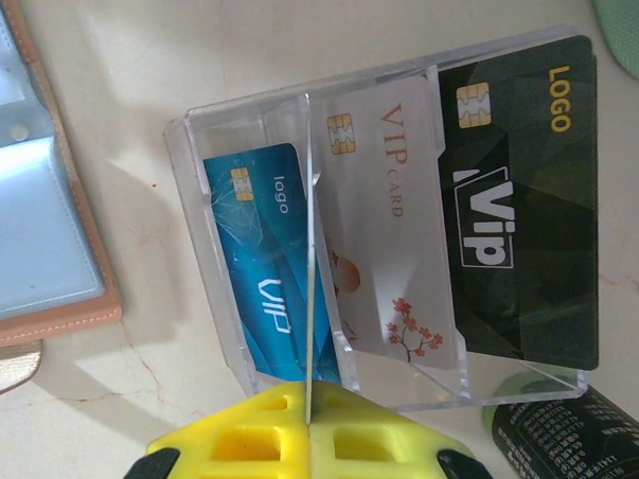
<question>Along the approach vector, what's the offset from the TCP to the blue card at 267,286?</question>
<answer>Approx. 51mm.</answer>
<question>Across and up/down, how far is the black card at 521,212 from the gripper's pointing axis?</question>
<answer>58mm right / 32mm up.</answer>
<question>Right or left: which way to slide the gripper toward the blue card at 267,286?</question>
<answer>Left.</answer>
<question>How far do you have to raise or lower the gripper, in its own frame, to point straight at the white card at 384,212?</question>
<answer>28mm up.</answer>
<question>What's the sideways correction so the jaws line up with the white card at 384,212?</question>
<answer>22mm right.</answer>
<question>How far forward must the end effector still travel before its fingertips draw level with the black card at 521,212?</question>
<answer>Approx. 37mm.</answer>
